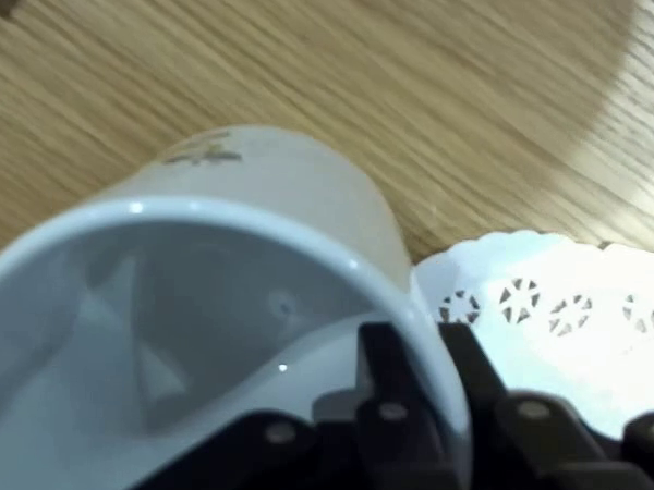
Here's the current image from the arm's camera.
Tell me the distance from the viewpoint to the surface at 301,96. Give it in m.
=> 0.216 metres
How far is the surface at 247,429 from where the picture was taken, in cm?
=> 11.8 centimetres
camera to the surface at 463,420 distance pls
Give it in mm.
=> 134 millimetres
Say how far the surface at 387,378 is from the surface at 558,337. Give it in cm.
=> 10.9 centimetres
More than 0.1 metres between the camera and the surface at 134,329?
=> Yes
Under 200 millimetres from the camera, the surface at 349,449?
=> Yes
